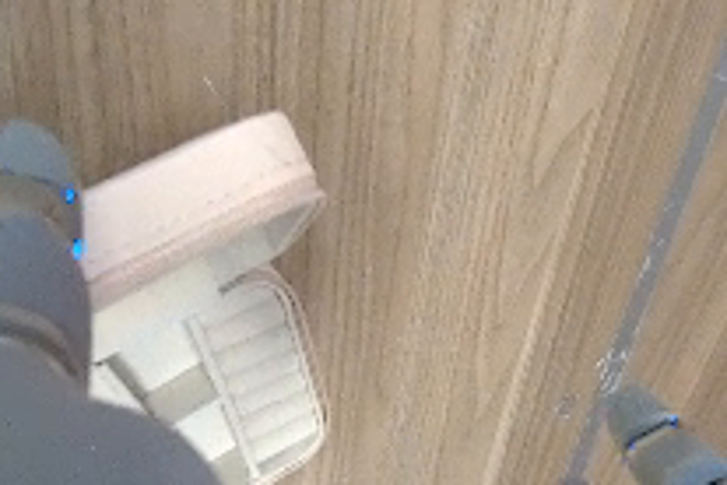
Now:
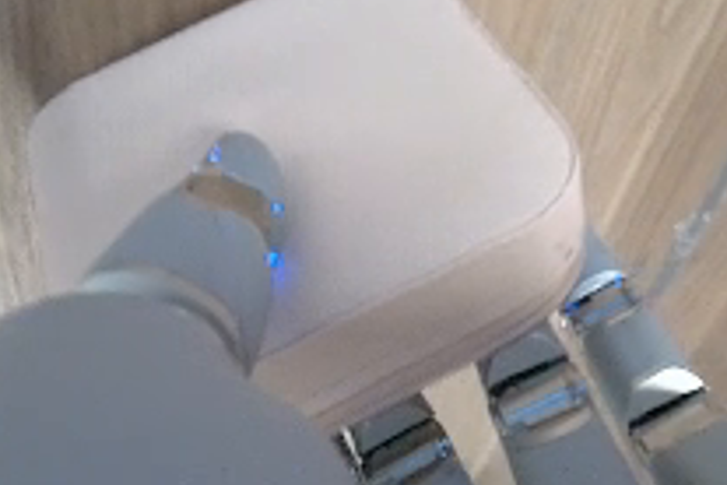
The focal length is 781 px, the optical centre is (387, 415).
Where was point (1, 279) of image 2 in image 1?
out of view
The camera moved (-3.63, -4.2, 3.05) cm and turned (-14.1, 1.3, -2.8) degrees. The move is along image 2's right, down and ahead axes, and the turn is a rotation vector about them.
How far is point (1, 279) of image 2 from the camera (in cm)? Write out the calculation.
In image 1: out of view, so can't triangulate
Depth by eye ≈ 22.9 cm
